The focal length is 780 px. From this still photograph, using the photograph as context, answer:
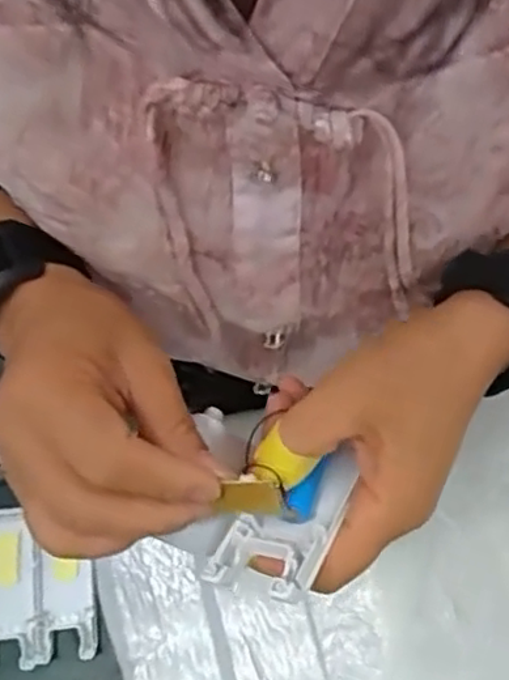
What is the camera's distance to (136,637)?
1.675ft

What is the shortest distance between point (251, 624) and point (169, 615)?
0.181 feet

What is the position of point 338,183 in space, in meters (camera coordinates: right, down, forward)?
(0.032, -0.058, 0.292)

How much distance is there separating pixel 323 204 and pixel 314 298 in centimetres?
5.6

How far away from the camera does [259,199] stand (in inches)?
12.08

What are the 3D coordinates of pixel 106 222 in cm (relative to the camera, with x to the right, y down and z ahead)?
(-5.6, -4.5, 31.3)

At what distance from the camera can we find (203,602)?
50.8 centimetres

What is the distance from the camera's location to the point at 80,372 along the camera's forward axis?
0.943 feet

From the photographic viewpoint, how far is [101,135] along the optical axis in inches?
11.51

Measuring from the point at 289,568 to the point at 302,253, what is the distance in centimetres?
12.8

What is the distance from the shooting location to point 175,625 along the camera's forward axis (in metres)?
0.51

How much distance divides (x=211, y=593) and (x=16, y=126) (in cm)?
33.3

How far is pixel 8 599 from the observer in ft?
1.75

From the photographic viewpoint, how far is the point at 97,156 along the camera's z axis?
296 mm

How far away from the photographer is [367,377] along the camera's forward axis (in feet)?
0.94

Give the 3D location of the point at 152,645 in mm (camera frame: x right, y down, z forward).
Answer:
(-66, 200, 507)

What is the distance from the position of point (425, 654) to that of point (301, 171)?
0.35m
